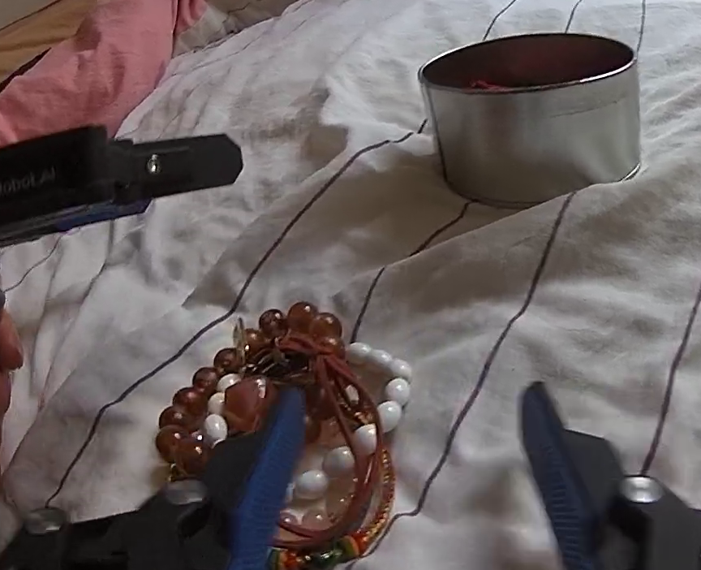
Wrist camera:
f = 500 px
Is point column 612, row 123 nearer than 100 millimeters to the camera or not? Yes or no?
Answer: No
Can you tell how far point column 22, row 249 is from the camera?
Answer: The camera is 309 millimeters from point column 22, row 249.
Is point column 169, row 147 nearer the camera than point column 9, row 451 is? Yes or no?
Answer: Yes
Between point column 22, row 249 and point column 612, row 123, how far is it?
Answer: Roughly 372 millimeters in a straight line.
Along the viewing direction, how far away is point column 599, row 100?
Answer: I'd say 156 millimeters.
